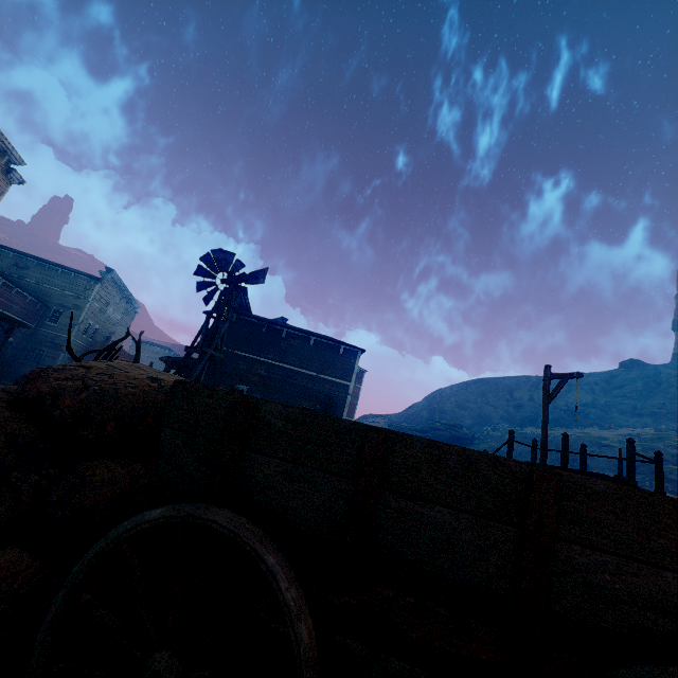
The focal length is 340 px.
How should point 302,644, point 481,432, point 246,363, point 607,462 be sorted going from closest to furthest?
point 302,644 → point 246,363 → point 607,462 → point 481,432

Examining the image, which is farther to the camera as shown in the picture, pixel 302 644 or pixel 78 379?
pixel 78 379

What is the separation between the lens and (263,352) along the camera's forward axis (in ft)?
62.1

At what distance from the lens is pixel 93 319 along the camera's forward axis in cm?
3509

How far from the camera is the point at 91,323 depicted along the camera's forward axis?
3484 cm

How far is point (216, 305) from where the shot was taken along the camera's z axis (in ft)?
46.0

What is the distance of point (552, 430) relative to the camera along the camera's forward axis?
54594 mm

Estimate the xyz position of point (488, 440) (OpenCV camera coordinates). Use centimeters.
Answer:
(2397, 1618, 5422)

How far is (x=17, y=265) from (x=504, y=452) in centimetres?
6075

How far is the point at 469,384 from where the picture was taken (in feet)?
250

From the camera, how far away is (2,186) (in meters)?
20.1

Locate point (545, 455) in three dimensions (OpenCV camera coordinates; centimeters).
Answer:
(597, 336, 982)

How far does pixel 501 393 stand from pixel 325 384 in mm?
64670

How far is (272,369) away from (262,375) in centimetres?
66

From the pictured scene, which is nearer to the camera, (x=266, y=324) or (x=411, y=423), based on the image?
(x=266, y=324)

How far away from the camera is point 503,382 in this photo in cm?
7456

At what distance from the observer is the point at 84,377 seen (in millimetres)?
2453

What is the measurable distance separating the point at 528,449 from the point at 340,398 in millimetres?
40879

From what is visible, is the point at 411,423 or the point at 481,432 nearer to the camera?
the point at 481,432

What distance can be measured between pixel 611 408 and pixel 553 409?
867 centimetres

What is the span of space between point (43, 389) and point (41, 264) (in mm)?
40840

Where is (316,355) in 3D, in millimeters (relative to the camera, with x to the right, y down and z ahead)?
(-1300, 937, 19344)

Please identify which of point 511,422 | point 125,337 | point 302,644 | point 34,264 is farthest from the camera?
point 511,422
